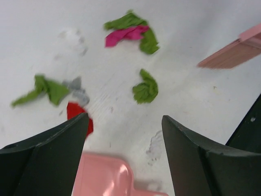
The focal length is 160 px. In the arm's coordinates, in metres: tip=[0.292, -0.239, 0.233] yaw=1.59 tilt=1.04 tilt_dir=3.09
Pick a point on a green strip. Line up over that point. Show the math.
Green strip: pixel (47, 90)
Spot straight below the gripper: (117, 121)
Gap right in the image ≈ -0.153 m
Gap up in the image ≈ 0.063 m
Image right, in the arm's axes = (cos(yaw), sin(yaw)) = (cos(1.59), sin(1.59)) = (-0.019, 1.000)
Image up, in the arm's axes = (-sin(yaw), cos(yaw)) = (-1.000, -0.019)
Move = gap right × image right + gap up × image up = -0.153 × (-0.019, 1.000) + 0.063 × (-1.000, -0.019) = (-0.060, -0.154) m
Target = tip + move = (0.292, -0.239) + (-0.060, -0.154) = (0.232, -0.393) m
Distance to move = √((-0.060)² + (-0.154)²) = 0.165 m
Lined up already (within 0.02 m)? 0.165 ≥ 0.02, so no
